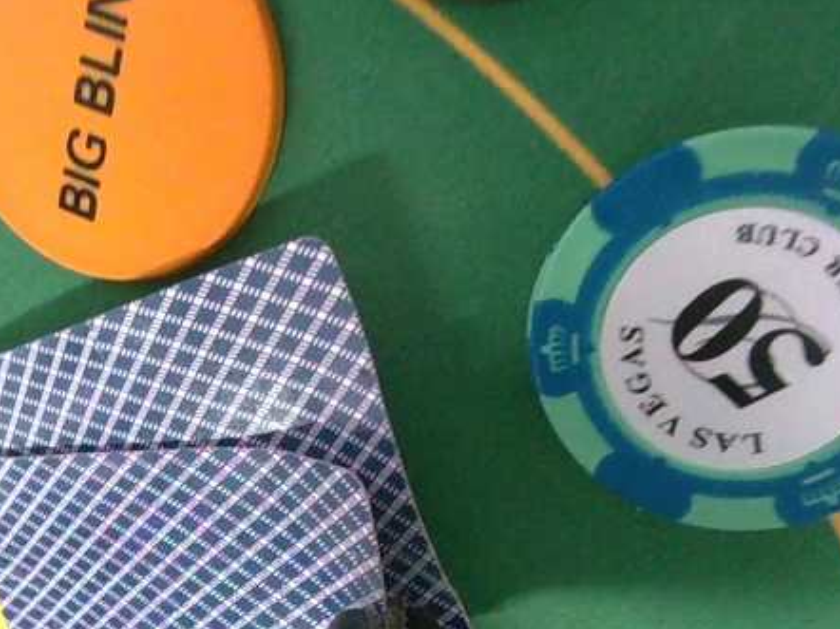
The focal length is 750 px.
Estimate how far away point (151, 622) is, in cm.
11.6
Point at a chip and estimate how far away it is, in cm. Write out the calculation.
Pixel: (755, 333)
Opposite edges: (696, 140), (821, 515)
Apparent span = sqrt((821 - 696)^2 + (515 - 140)^2) = 395 px
Real span ≈ 3.8 cm
Distance from the camera = focal length * real span / apparent span = 750 * 3.8 / 395 = 7.2 cm
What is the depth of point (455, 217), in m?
0.088
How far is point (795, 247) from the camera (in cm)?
6.7
